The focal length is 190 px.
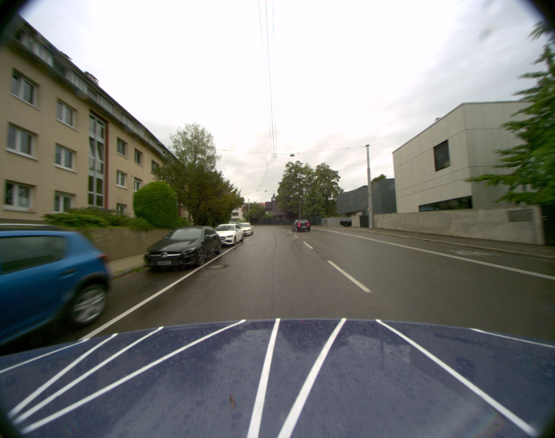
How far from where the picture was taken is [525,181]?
913 centimetres

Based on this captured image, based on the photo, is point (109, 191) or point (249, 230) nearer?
point (109, 191)

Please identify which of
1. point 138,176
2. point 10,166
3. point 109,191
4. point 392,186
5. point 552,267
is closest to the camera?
point 552,267

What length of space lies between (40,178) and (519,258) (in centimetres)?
2138

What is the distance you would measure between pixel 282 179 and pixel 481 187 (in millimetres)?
36334

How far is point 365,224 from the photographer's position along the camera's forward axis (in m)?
21.1

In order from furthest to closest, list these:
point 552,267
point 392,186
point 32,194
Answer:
point 392,186
point 32,194
point 552,267

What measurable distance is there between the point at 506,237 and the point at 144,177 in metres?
26.1

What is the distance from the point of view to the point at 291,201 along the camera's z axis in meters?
46.1

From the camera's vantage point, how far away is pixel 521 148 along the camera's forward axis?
10.2 m

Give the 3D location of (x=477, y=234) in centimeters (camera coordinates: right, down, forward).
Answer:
(954, 62, 935)

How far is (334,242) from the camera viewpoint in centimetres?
1280

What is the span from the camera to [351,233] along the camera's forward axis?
17.8 metres

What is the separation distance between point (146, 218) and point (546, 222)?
16.4 metres

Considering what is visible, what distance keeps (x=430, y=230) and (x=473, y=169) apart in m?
4.06

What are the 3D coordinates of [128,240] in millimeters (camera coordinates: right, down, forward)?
(-6491, 851, 8412)

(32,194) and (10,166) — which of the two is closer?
(10,166)

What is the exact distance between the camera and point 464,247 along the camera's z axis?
334 inches

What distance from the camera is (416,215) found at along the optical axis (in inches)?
528

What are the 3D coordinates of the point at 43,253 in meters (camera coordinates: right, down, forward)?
(-3.43, 0.47, 2.84)

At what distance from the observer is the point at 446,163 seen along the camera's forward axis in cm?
1298

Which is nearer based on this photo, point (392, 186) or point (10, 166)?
point (10, 166)

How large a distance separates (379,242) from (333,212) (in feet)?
108
